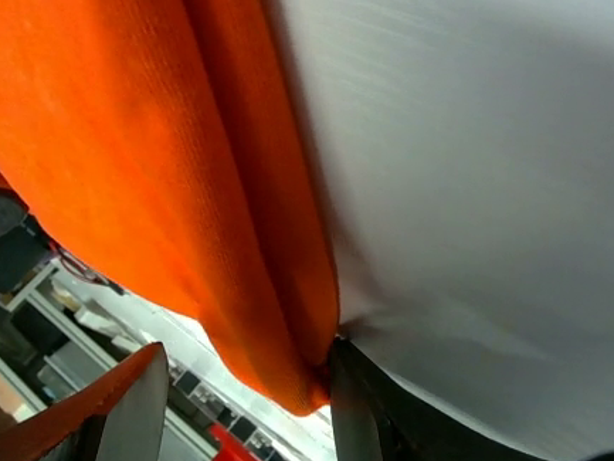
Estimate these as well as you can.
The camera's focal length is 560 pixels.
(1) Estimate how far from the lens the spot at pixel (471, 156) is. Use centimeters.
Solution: 6.2 cm
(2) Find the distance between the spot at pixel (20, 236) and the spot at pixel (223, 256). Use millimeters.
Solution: 373 mm
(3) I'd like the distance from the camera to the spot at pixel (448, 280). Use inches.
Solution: 3.4 in
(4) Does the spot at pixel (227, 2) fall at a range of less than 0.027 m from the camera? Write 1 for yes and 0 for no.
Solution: 0
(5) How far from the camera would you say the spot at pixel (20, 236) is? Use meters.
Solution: 0.409 m
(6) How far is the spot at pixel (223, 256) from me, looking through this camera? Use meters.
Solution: 0.096 m
